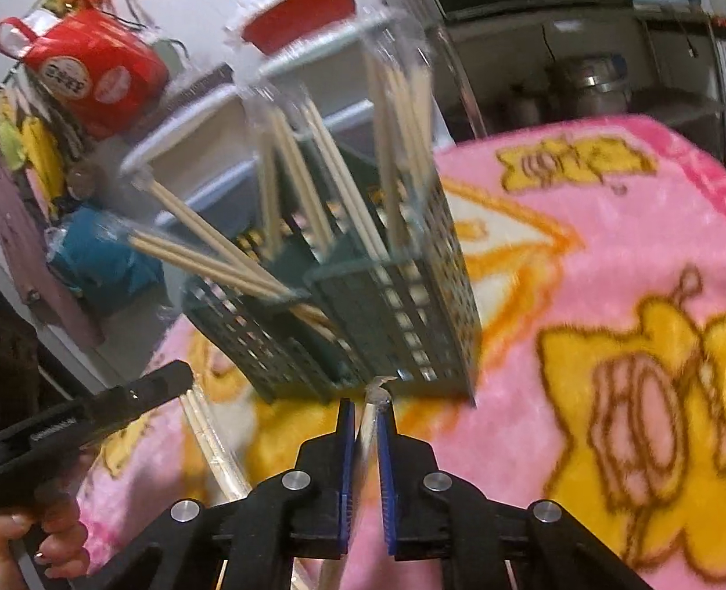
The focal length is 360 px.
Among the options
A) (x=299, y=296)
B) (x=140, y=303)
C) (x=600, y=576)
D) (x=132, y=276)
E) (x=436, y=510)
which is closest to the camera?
(x=600, y=576)

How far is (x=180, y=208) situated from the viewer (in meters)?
0.183

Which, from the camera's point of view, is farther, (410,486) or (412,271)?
(412,271)

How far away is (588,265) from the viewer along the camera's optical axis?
0.225 meters

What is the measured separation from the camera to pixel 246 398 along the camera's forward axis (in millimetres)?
297

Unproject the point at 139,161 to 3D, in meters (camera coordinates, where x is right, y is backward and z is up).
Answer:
(-0.490, -0.637, 0.304)

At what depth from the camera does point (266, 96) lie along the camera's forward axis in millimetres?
188

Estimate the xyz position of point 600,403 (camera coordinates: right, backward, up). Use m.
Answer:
(0.131, -0.158, -0.057)

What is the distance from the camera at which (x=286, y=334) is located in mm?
216

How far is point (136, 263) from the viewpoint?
38.11 inches

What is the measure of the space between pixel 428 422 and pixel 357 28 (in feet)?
2.262

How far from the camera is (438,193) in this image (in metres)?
0.183

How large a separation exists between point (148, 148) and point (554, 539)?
84.9 cm

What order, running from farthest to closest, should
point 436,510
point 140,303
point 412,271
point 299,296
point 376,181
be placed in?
point 140,303, point 376,181, point 299,296, point 412,271, point 436,510

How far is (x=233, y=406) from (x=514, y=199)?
35.6 centimetres

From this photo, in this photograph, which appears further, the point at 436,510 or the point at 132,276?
the point at 132,276

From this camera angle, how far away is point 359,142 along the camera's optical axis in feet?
2.370

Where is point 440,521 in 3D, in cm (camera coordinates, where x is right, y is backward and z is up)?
(1.6, -6.3, -4.7)

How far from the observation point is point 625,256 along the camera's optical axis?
0.703ft

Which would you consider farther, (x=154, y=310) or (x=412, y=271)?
(x=154, y=310)

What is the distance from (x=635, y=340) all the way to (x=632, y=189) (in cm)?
21.0

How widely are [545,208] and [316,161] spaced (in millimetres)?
240

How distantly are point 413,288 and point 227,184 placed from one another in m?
0.684
